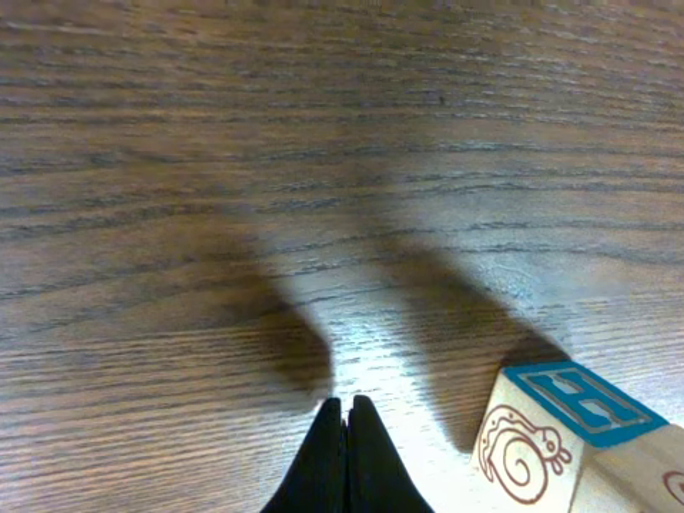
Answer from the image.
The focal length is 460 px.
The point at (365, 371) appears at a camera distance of 103 mm.
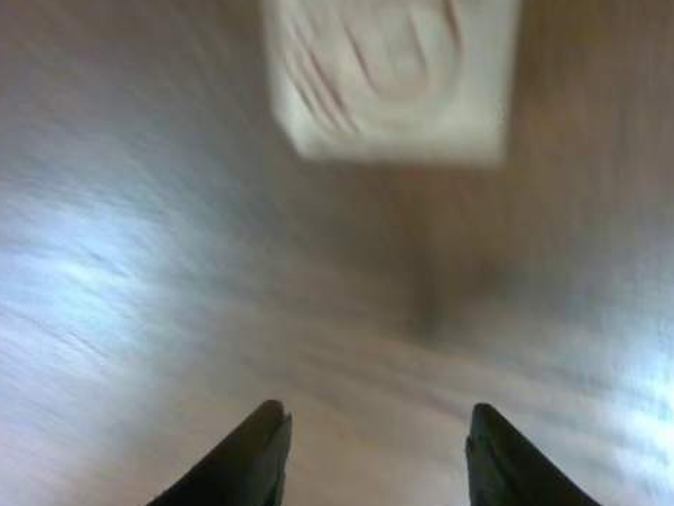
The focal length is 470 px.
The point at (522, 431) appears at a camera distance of 112 mm.
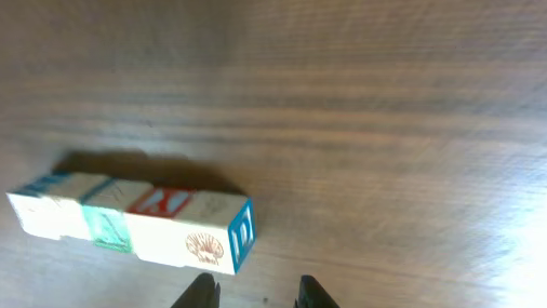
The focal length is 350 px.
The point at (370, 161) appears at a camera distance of 157 mm.
